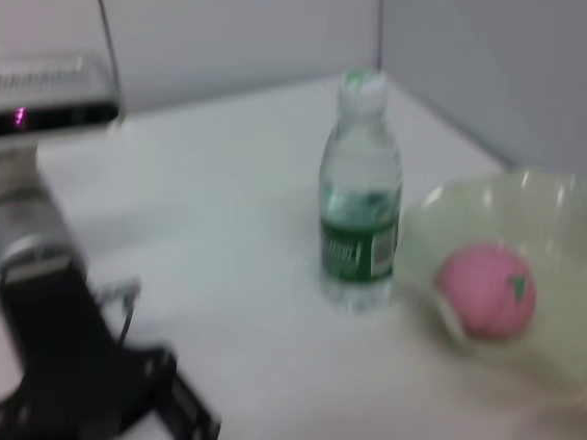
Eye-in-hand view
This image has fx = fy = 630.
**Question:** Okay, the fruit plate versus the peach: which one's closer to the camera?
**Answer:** I'd say the peach.

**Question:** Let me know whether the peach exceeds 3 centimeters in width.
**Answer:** yes

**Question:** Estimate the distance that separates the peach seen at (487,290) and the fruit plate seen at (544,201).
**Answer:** 13.8 centimeters or so.

